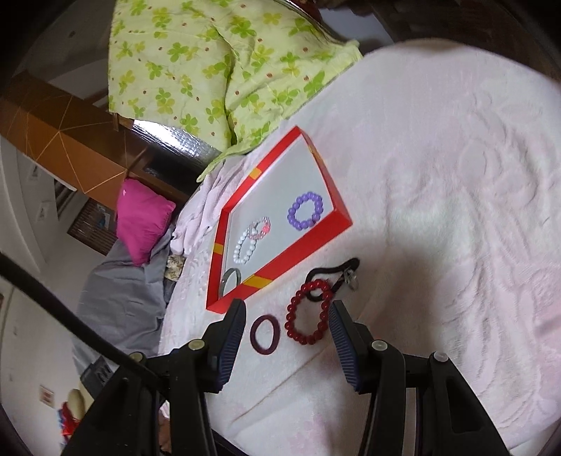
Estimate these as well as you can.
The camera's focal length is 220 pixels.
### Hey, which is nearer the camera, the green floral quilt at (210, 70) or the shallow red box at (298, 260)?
Checking the green floral quilt at (210, 70) against the shallow red box at (298, 260), the one with less depth is the shallow red box.

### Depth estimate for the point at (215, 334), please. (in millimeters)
Looking through the camera, the point at (215, 334) is about 89 millimeters away.

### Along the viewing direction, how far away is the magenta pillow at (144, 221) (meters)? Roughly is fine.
From the viewpoint of this photo, the magenta pillow at (144, 221) is 0.84 meters away.

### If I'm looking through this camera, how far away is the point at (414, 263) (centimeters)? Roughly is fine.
The z-distance from the camera to the point at (414, 263) is 14 centimeters.

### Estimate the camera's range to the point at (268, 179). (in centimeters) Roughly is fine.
The z-distance from the camera to the point at (268, 179) is 42 centimeters.

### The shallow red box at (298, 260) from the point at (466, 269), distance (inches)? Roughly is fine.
The straight-line distance between the shallow red box at (298, 260) and the point at (466, 269) is 7 inches.

